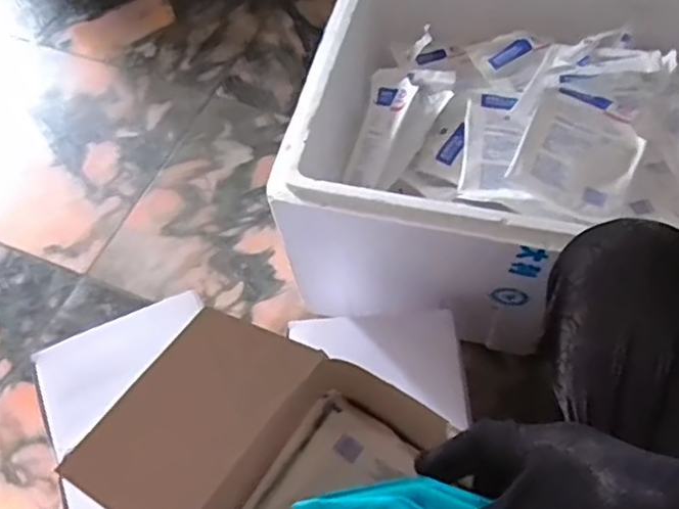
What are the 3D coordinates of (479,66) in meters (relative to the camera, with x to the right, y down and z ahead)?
(0.180, -0.242, 0.830)

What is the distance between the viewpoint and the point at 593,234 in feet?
1.54

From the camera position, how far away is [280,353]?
51.4cm

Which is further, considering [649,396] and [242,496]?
[242,496]

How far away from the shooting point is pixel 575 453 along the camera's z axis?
0.33 m

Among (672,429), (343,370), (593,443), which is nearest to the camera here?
(593,443)

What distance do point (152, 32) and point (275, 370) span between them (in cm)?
87.9

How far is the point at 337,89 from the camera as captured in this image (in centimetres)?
77.8

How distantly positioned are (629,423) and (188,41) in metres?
1.03

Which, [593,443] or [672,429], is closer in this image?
[593,443]

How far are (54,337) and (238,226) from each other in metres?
0.31

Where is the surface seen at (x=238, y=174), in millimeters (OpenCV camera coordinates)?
(-164, -131, 1064)

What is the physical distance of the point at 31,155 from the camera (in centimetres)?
111.3

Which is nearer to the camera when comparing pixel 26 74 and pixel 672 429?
pixel 672 429

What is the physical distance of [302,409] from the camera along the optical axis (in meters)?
0.52

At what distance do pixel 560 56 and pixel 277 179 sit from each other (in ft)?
1.24

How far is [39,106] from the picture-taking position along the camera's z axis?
1161 mm

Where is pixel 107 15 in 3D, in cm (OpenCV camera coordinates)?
(-44.5, -46.0, 126.8)

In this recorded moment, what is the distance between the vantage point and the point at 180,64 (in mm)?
1143

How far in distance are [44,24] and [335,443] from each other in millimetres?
1083

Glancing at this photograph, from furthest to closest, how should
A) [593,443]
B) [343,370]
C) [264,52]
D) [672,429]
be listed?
[264,52], [343,370], [672,429], [593,443]

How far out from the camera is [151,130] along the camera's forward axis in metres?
1.11

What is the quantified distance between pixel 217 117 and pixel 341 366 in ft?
2.29
